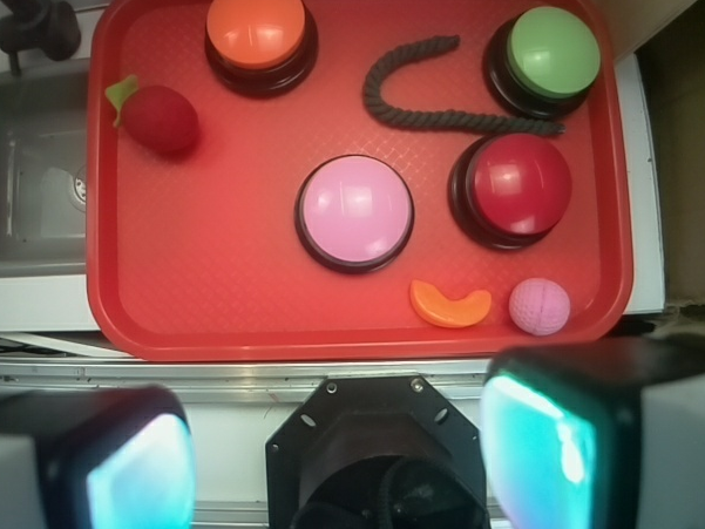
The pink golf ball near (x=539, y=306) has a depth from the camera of 26 cm.
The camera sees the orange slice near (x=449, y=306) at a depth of 28 cm.
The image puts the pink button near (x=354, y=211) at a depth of 26 cm.
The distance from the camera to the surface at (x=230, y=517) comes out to 27 cm.
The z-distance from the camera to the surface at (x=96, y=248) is 27 cm.
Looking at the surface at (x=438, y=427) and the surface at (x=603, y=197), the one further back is the surface at (x=603, y=197).
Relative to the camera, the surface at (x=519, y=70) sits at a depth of 28 cm.
